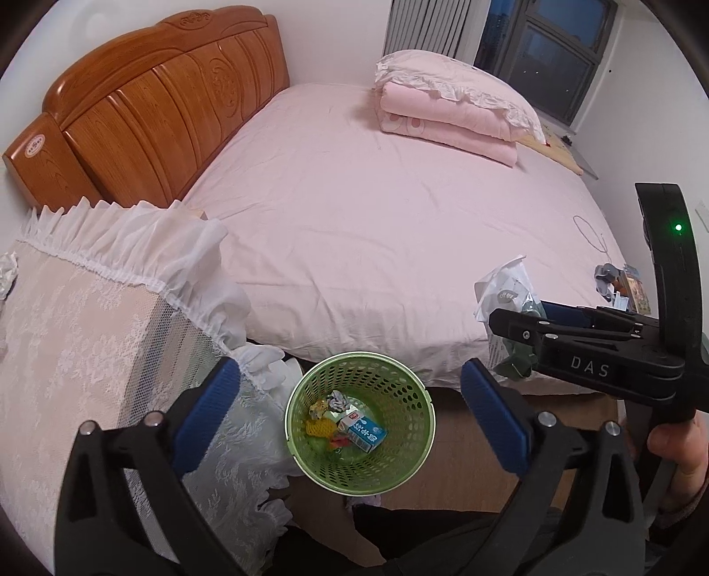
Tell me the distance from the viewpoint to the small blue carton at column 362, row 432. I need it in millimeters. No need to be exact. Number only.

597

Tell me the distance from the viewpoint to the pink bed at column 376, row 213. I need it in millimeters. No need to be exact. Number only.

728

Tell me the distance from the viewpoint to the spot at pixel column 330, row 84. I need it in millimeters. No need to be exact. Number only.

1309

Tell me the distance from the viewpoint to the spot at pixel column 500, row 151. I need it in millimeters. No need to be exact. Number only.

957

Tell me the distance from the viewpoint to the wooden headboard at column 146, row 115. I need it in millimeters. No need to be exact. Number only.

452

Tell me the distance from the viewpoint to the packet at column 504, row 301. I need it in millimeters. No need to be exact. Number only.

171

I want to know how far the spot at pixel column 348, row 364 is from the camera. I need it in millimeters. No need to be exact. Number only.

519

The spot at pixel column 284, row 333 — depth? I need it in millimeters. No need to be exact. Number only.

567

